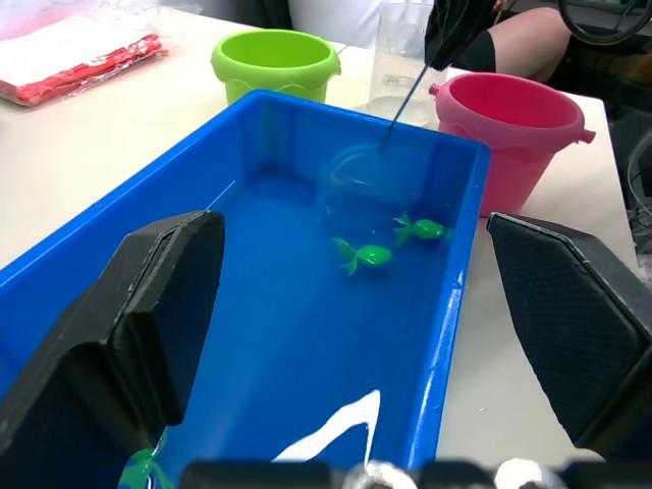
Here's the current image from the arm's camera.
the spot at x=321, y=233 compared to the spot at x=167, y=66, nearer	The spot at x=321, y=233.
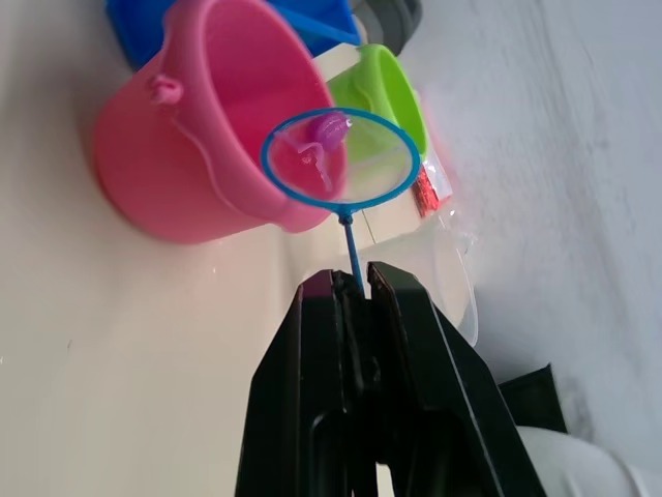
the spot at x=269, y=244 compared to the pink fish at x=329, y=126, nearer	The pink fish at x=329, y=126.
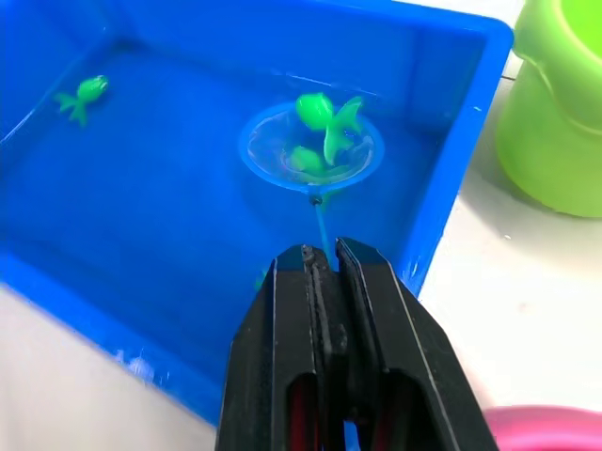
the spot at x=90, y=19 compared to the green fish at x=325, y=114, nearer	The green fish at x=325, y=114.
